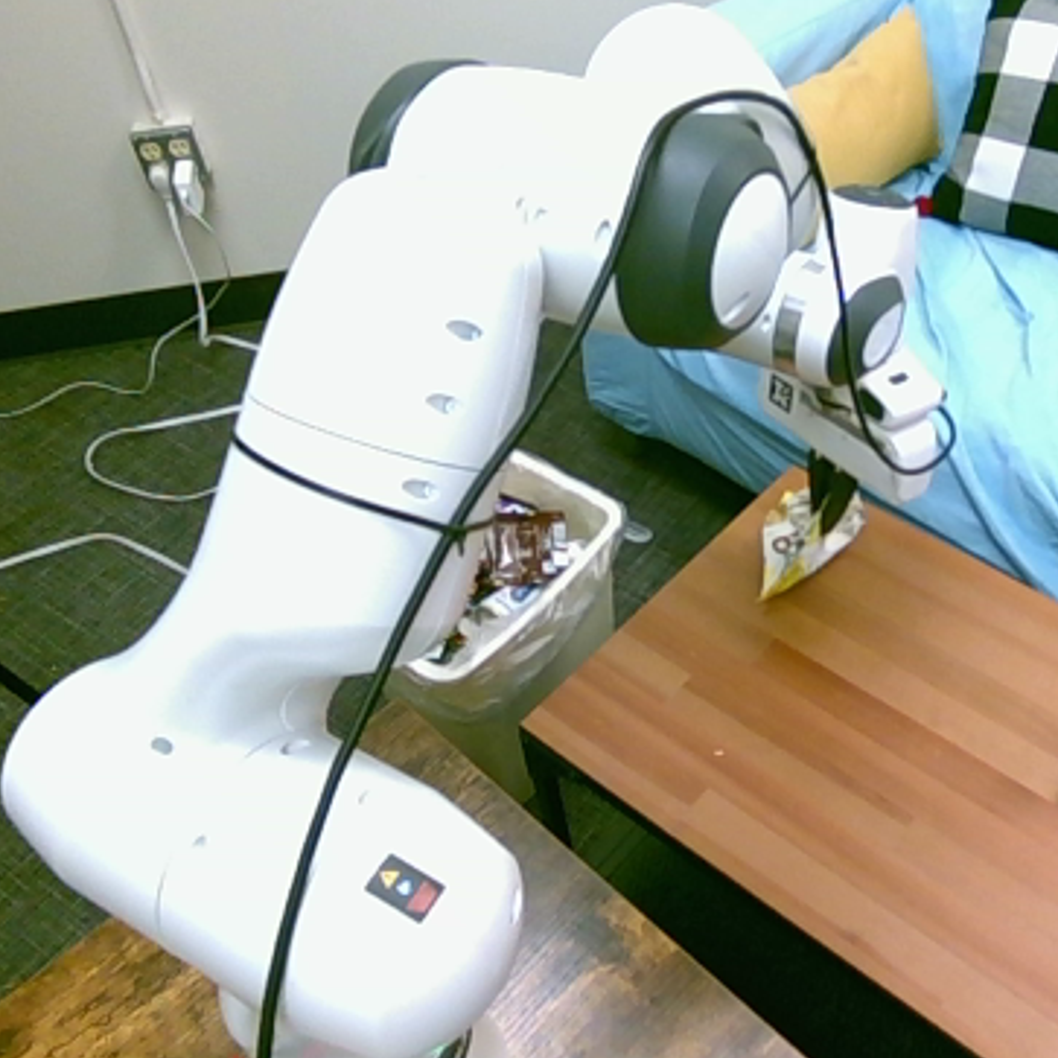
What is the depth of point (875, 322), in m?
0.860
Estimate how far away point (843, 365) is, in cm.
86.8
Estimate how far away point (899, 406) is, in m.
0.953
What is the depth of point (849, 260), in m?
0.871
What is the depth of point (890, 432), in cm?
96.6
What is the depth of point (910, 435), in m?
0.971
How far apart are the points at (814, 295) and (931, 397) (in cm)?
17.0
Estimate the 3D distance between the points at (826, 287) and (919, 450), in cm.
19.1
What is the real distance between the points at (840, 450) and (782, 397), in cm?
8.6
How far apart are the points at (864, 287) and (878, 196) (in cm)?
9.1
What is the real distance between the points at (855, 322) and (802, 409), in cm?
22.0
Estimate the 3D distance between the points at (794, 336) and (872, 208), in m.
0.124
